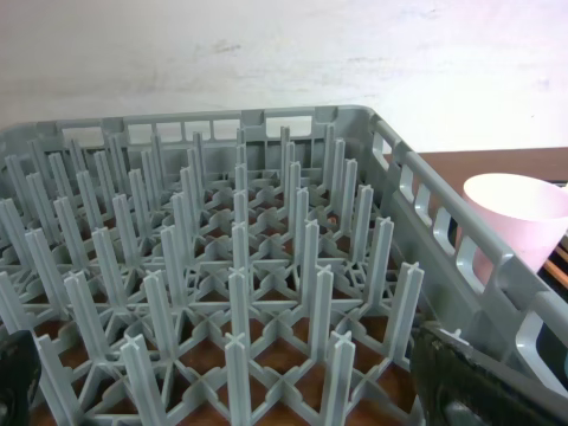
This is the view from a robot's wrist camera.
Question: Is the pink cup at x=528, y=208 beyond where the jaws end up after a 15 cm advance along their pointing direction? Yes or no?
Answer: yes

Question: The pink cup at x=528, y=208, left or right of the fingertips, and how much in centimetres? Reply in plain English.
Answer: From here, 25.3 cm right.

